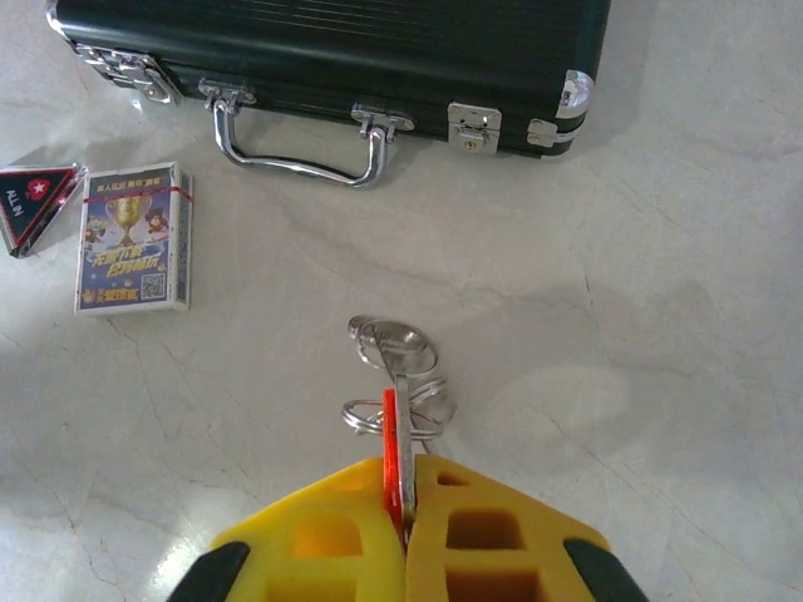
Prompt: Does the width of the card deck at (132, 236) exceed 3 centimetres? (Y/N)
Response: Y

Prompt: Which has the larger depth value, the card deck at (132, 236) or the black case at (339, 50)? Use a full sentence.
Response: Of the pair the card deck at (132, 236) and the black case at (339, 50), the one farther out is the card deck.

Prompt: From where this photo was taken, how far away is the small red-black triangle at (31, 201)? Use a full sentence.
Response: Seen from the camera, the small red-black triangle at (31, 201) lies at a depth of 31 centimetres.

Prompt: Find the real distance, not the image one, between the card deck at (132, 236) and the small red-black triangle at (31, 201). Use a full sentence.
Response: The straight-line distance between the card deck at (132, 236) and the small red-black triangle at (31, 201) is 9 centimetres.

